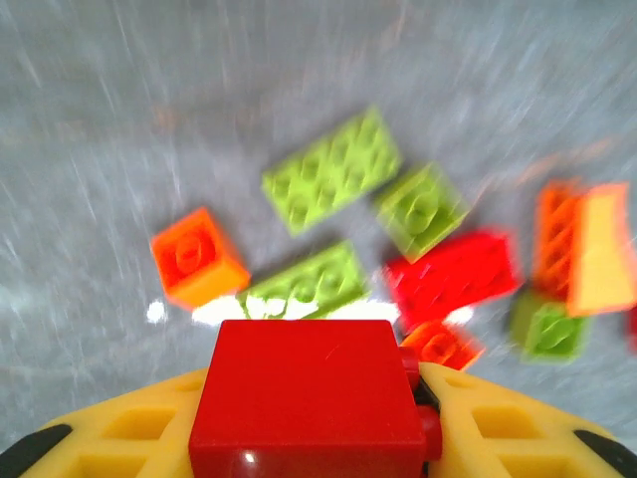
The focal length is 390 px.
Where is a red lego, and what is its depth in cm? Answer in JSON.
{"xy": [470, 269], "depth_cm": 20.0}
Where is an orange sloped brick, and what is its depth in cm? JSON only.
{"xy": [602, 283], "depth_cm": 19.9}
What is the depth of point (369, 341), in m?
0.083
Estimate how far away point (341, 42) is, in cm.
18.7
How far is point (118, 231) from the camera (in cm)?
19.5
